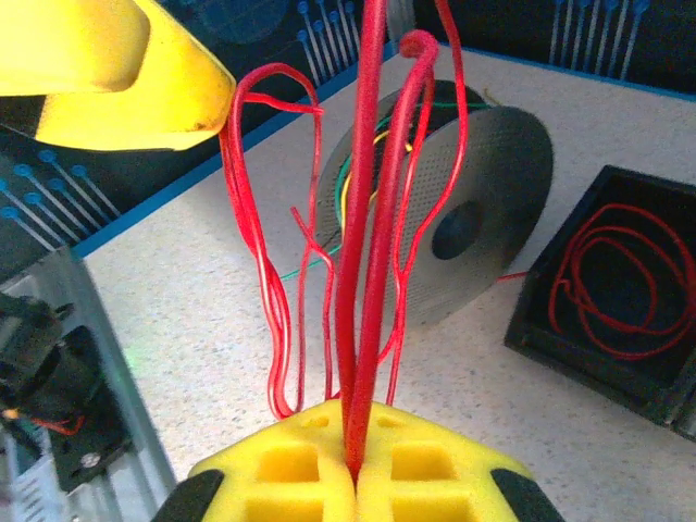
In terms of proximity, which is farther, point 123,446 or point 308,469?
point 123,446

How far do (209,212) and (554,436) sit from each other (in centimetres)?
51.6

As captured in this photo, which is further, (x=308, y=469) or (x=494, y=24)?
(x=494, y=24)

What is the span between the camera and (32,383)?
373mm

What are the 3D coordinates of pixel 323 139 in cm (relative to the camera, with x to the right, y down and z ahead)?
(-4.1, -19.8, 67.1)

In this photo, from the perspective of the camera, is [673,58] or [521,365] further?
[673,58]

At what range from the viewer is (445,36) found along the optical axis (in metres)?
0.793

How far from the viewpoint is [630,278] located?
1.242ft

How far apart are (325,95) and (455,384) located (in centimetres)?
60.0

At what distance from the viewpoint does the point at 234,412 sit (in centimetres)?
40.4

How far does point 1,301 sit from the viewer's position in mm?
361

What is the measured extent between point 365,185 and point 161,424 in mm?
435

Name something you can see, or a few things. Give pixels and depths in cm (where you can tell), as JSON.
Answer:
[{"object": "black spool", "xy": [479, 185], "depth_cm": 31.7}, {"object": "cables", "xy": [368, 219]}]

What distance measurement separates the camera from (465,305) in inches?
16.29

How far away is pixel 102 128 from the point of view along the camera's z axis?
12.0cm

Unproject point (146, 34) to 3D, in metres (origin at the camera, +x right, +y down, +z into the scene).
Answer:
(-0.038, -0.043, 0.079)

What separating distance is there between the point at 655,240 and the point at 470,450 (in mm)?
398

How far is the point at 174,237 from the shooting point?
610 mm
